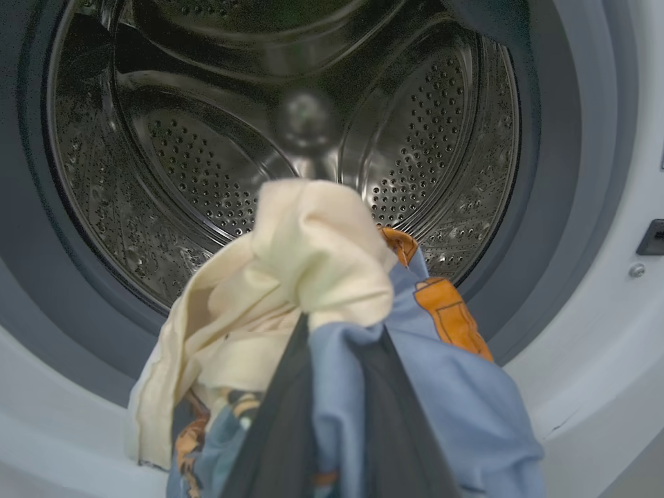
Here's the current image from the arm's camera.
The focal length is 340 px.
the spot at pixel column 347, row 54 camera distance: 38.1cm
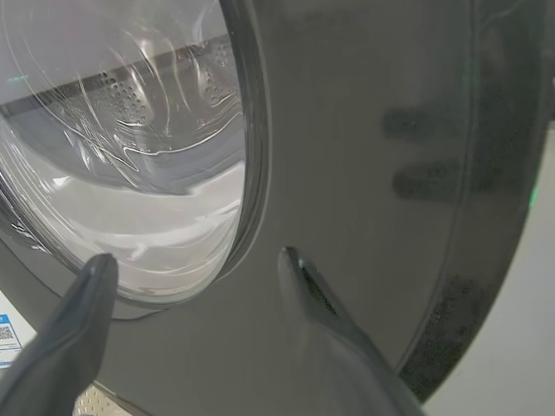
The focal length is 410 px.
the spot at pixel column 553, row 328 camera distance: 73.2cm
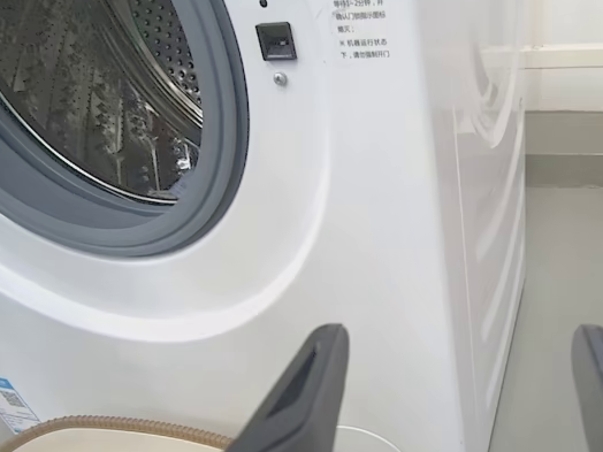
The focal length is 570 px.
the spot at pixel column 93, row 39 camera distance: 77.5cm
